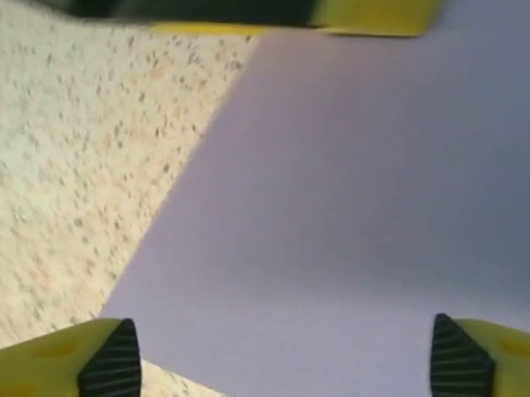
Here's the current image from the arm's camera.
Q: From this vantage point, how far off is the paper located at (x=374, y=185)?
A: It's 192mm away.
Q: Determine if the paper is positioned left of the end effector. True or false?
A: False.
